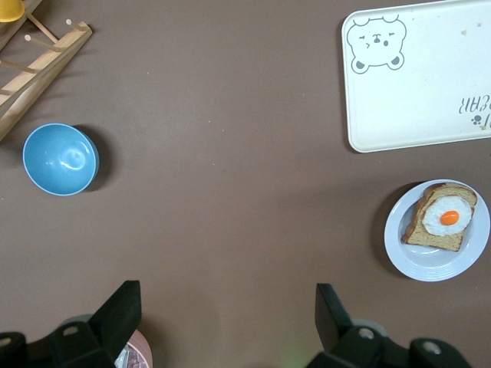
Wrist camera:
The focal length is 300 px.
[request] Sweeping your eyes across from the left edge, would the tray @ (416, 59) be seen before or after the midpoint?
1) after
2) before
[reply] 1)
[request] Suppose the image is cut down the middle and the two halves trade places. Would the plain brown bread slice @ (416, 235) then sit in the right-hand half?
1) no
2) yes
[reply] 1)
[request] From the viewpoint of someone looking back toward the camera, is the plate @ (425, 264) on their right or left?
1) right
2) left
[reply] 2)
